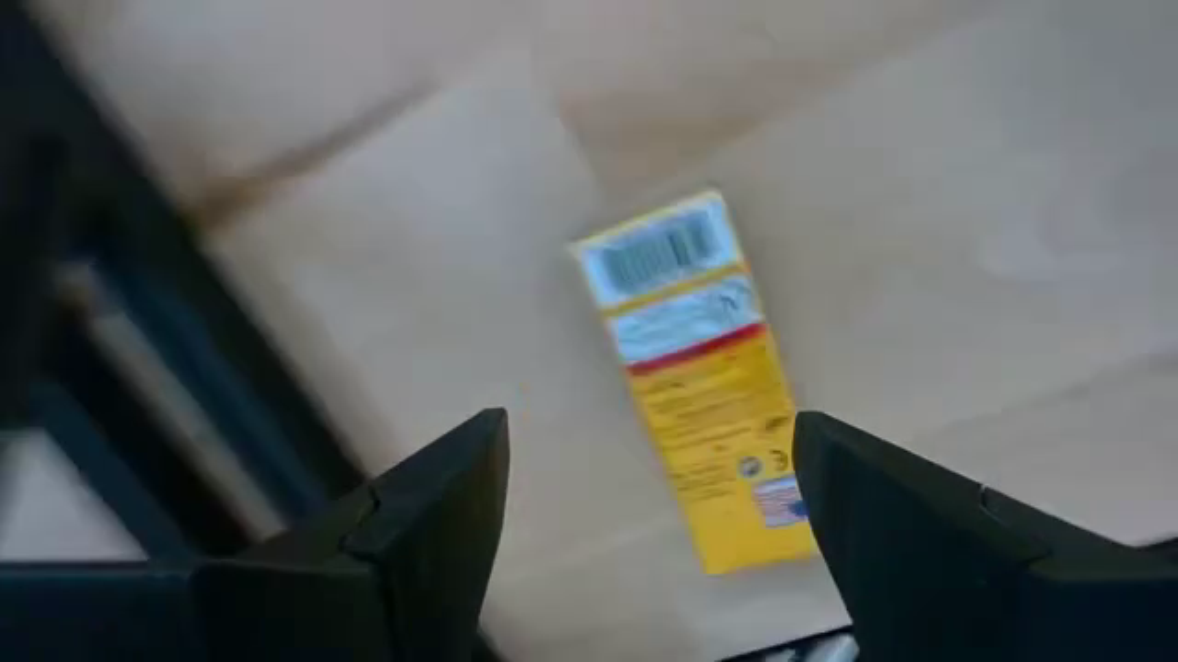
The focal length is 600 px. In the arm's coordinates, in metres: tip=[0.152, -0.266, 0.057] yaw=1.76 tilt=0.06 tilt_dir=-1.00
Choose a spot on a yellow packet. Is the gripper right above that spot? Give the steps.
Yellow packet: pixel (700, 377)
Spot straight below the gripper: (644, 366)
Offset right in the image ≈ 0.013 m
Offset up in the image ≈ -0.002 m
Image right, in the arm's axes = (cos(yaw), sin(yaw)) = (cos(1.76), sin(1.76)) = (-0.188, 0.982)
Image up, in the arm's axes = (-sin(yaw), cos(yaw)) = (-0.982, -0.188)
Move = offset right · image right + offset up · image up = 0.013 · (-0.188, 0.982) + (-0.002) · (-0.982, -0.188) = (0.000, 0.013) m
Goal = tip + move = (0.152, -0.266) + (0.000, 0.013) = (0.152, -0.253) m
Length of the move = √(0.000² + 0.013²) = 0.013 m
Lined up (within 0.02 m)? 0.013 < 0.02, so yes
